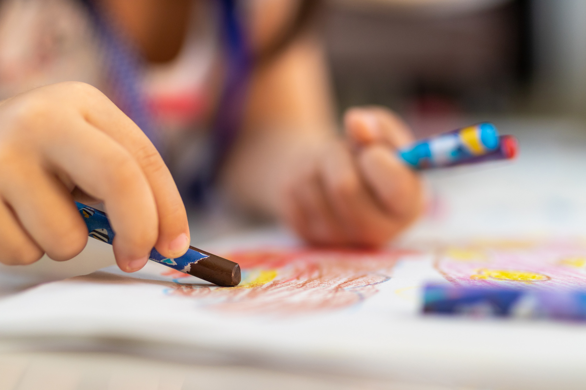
What's the grasp width for the blue crayon at pixel (x=180, y=263)? (in metres)
My estimate is 0.011 m.

Where along the depth axis is the blue crayon at pixel (x=180, y=263), counting from the camera? (in metres)
Around 0.202 m.

